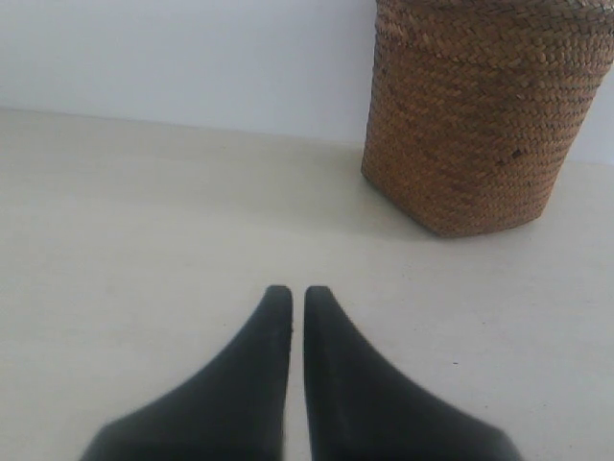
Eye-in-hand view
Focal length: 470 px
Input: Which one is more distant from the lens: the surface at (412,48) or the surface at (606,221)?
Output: The surface at (606,221) is the farther one.
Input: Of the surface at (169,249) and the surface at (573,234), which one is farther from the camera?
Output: It's the surface at (573,234).
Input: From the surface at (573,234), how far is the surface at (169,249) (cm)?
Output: Straight line: 43.3 cm.
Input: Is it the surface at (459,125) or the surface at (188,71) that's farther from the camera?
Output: The surface at (188,71), by depth.
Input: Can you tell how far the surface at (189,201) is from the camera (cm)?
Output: The depth is 50.5 cm.
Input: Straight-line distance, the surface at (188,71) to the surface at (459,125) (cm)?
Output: Approximately 36.1 cm.
